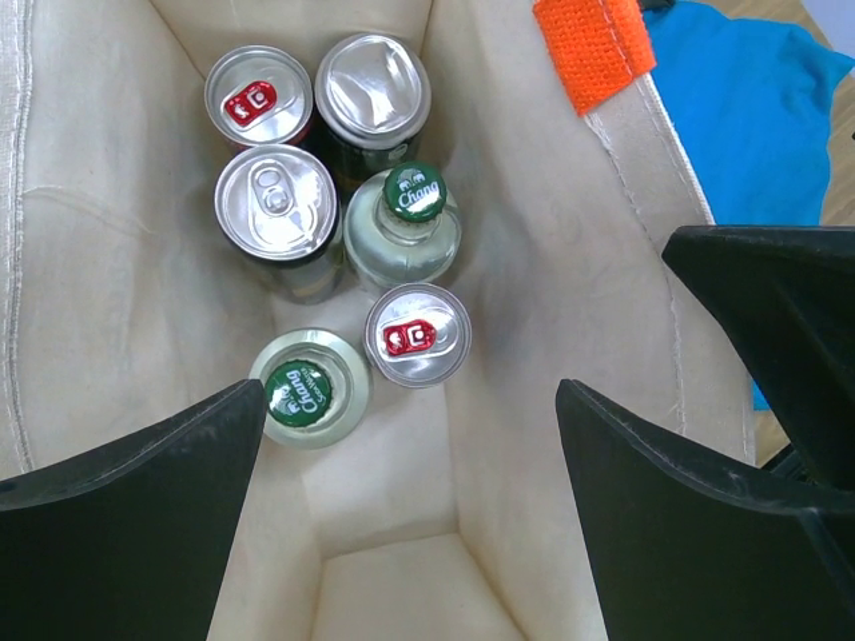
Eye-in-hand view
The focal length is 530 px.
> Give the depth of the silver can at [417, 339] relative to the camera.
approx. 25.4 centimeters
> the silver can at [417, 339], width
approx. 5.1 centimeters
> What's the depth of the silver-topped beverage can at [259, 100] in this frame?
approx. 25.2 centimeters
